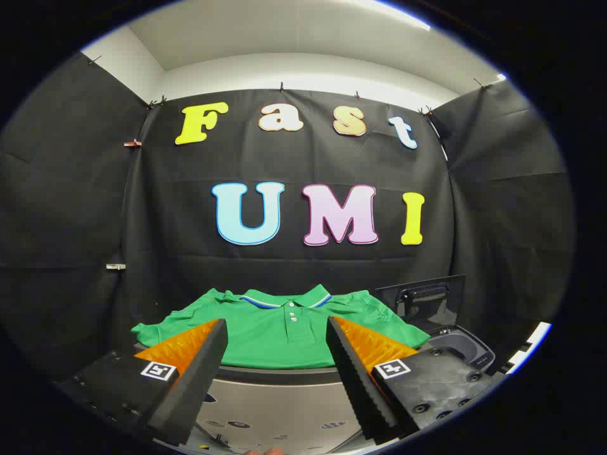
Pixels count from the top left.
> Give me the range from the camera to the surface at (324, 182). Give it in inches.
36.6
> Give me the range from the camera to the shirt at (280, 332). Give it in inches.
10.2
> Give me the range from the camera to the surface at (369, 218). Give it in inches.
37.2
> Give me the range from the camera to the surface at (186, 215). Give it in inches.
31.5
